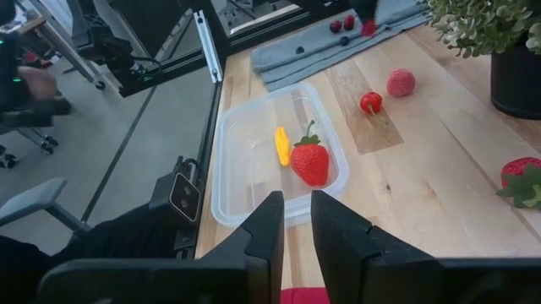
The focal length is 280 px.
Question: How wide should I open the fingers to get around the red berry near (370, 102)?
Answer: Approximately 2.7 cm.

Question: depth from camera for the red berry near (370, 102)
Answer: Maybe 31.9 cm.

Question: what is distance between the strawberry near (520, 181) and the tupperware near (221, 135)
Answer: Looks like 26.5 cm.

